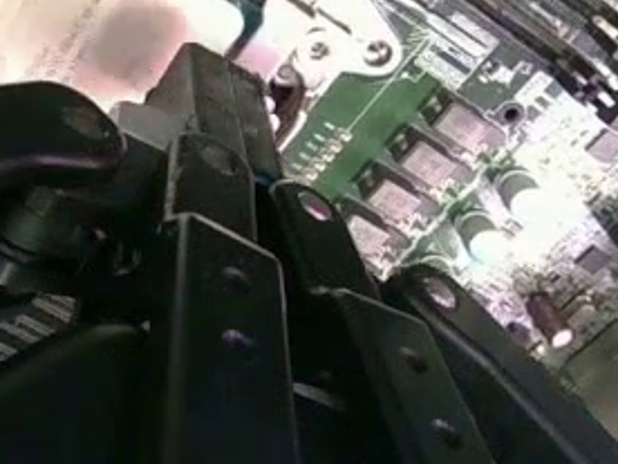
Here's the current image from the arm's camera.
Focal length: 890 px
how far is pixel (21, 66) from pixel (139, 462) in real life
A: 31.8cm B: 11.2cm C: 6.7cm D: 18.9cm
-> B
the depth at pixel (32, 30)?
A: 29.4cm B: 15.8cm C: 8.5cm
-> B
Tell me how far it is between pixel (32, 30) and pixel (41, 276).
A: 7.1cm B: 15.5cm
-> A
Tell me how far into the scene pixel (139, 462) sits, measured from the camera.
A: 12.7cm B: 7.0cm C: 3.9cm
-> B
